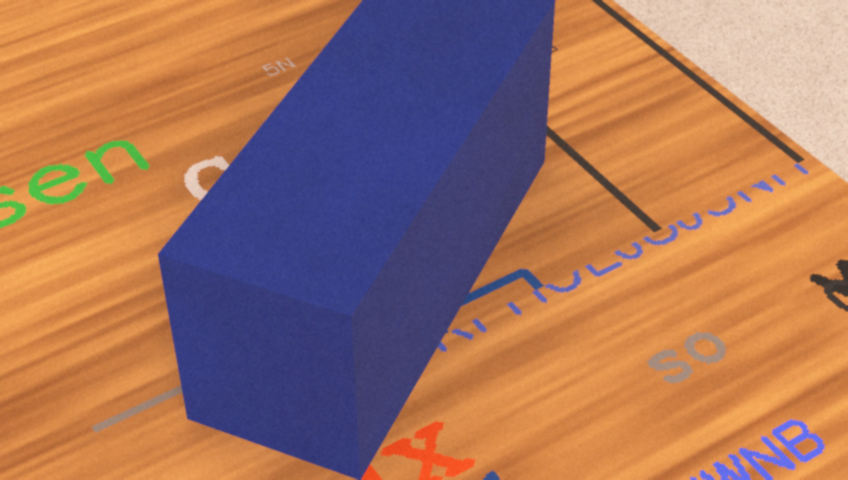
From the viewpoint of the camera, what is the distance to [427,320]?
13.72 inches

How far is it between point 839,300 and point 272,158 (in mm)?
147

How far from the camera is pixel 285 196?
32.3cm

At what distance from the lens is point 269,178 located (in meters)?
0.327

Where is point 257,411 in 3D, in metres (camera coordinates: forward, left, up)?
(0.333, 0.037, -0.038)

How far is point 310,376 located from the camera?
0.316 m

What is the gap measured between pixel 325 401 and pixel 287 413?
13mm

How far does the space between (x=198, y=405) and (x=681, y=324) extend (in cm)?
11.9

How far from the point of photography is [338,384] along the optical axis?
31.4 centimetres

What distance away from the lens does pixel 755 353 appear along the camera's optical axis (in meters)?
0.361

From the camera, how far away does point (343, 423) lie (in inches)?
12.70

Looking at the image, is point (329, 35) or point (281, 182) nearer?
point (281, 182)

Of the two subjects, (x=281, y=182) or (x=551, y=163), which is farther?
(x=551, y=163)

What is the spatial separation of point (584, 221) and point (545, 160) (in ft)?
0.086

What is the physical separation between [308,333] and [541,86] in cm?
11.2

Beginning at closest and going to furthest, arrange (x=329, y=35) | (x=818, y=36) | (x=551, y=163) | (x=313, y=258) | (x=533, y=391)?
(x=313, y=258)
(x=533, y=391)
(x=551, y=163)
(x=329, y=35)
(x=818, y=36)

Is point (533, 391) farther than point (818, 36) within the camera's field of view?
No

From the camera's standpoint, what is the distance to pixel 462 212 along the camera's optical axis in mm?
351

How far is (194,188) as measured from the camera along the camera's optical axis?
405 mm

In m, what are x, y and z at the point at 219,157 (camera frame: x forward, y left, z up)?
(0.414, 0.056, 0.023)

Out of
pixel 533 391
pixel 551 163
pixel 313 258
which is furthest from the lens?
pixel 551 163

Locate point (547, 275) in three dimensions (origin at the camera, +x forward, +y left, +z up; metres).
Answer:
(0.380, -0.031, -0.009)

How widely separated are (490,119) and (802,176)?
10.4cm
